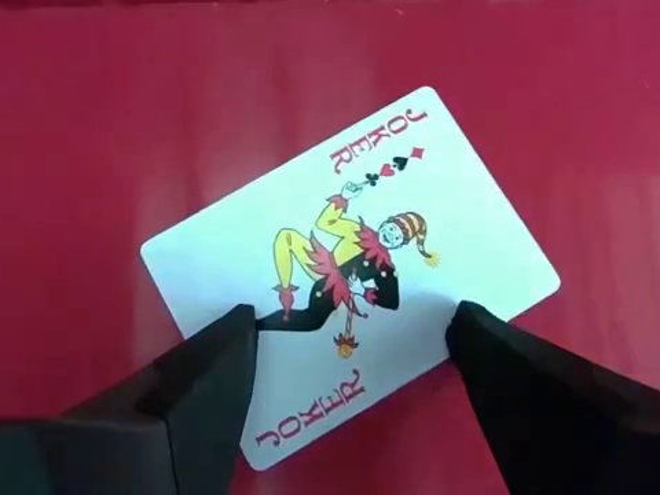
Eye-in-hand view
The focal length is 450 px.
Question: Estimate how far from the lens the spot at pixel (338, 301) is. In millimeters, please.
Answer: 114mm.

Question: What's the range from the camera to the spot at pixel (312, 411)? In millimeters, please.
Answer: 109mm.

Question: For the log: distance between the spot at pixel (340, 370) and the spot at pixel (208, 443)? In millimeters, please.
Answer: 44mm.

